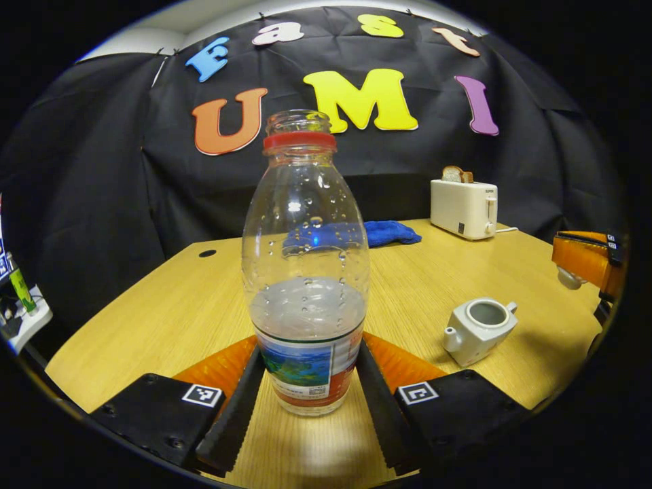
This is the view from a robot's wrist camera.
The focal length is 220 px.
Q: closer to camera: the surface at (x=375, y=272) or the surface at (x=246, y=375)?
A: the surface at (x=246, y=375)
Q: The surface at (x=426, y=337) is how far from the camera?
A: approximately 19.4 cm
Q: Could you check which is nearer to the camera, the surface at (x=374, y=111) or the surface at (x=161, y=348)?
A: the surface at (x=161, y=348)
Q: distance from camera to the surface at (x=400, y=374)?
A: approximately 8.5 cm
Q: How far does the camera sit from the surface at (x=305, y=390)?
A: approximately 9.8 cm
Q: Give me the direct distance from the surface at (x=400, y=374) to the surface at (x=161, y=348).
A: approximately 26.9 cm
